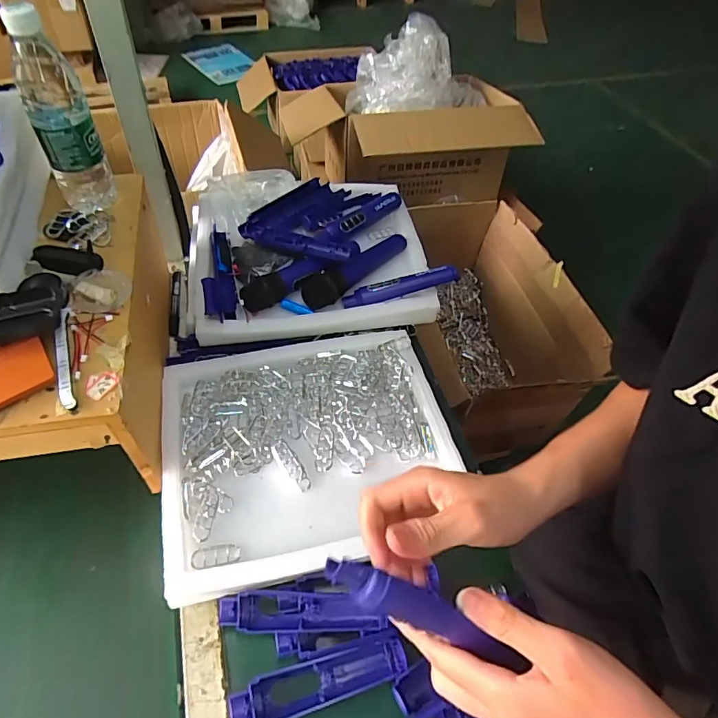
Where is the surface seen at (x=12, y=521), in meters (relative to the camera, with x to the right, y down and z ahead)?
(-0.417, 0.191, 0.559)

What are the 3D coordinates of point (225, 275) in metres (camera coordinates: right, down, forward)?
(-0.204, -0.130, 0.693)

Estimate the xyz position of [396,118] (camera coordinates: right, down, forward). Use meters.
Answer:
(0.105, -0.716, 1.345)

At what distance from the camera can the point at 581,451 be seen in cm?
37.7

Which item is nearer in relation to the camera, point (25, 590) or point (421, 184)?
point (25, 590)

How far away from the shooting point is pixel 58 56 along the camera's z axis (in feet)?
1.49

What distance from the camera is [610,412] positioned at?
1.309ft

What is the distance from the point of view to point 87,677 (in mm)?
489

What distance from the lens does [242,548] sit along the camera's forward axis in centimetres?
54.5

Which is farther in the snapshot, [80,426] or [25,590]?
[25,590]

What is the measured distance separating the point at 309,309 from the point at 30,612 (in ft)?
1.57

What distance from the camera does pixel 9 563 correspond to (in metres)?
0.54

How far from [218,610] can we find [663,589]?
408 millimetres

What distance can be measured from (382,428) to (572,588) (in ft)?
0.88

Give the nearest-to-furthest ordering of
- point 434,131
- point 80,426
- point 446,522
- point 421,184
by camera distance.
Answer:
point 446,522
point 80,426
point 434,131
point 421,184

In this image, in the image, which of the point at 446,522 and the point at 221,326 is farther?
the point at 221,326

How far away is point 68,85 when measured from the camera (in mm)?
481

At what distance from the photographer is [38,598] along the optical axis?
52.3cm

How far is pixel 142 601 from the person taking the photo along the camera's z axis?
1.752 feet

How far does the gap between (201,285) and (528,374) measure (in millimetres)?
900

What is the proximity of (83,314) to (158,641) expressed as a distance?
0.35 meters

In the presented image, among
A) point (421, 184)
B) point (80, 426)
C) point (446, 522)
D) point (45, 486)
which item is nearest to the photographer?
point (446, 522)

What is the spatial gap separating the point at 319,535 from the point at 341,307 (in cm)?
30.5
